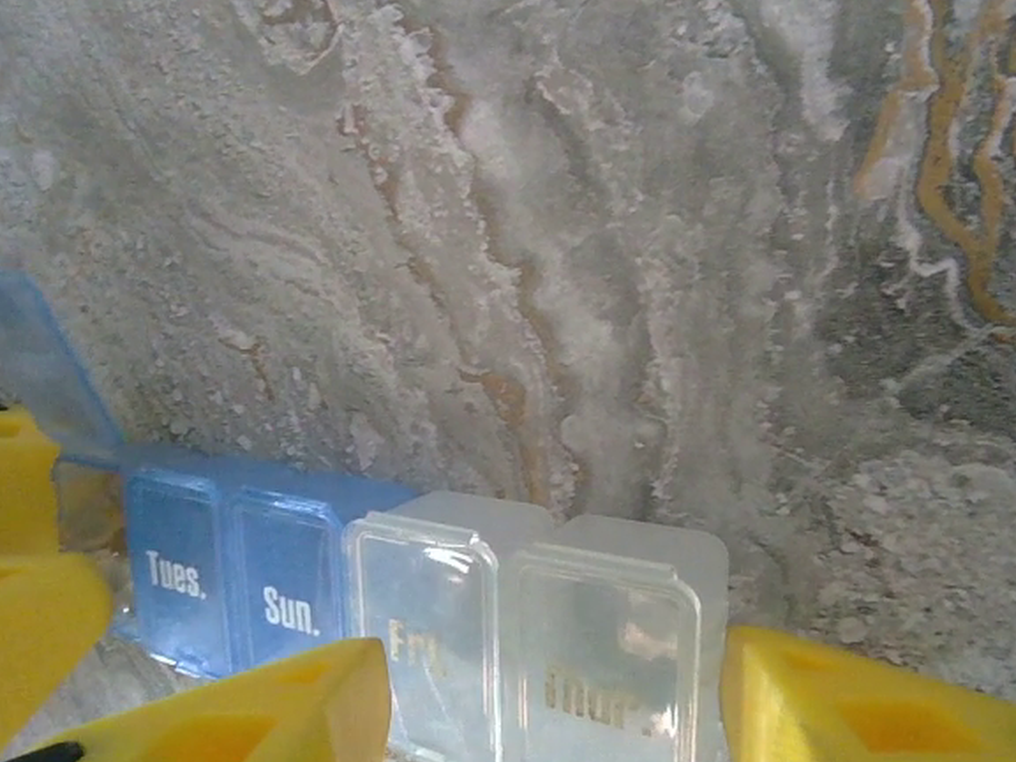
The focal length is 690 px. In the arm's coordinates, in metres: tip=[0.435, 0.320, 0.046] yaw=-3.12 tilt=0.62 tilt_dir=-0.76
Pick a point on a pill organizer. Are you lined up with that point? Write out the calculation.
Pill organizer: at (611, 602)
Spot straight below the gripper: (560, 660)
Error right in the picture ≈ 0.008 m
Error up in the picture ≈ 0.009 m
Picture right, in the arm's axes = (cos(yaw), sin(yaw)) = (cos(-3.12), sin(-3.12)) = (-1.000, -0.022)
Picture up, in the arm's axes = (-sin(yaw), cos(yaw)) = (0.022, -1.000)
Move = error right × picture right + error up × picture up = 0.008 × (-1.000, -0.022) + 0.009 × (0.022, -1.000) = (-0.008, -0.009) m
New position = tip + move = (0.435, 0.320) + (-0.008, -0.009) = (0.427, 0.311) m
Distance to move = √((-0.008)² + (-0.009)²) = 0.012 m
Lined up (within 0.02 m)? 0.012 < 0.02, so yes
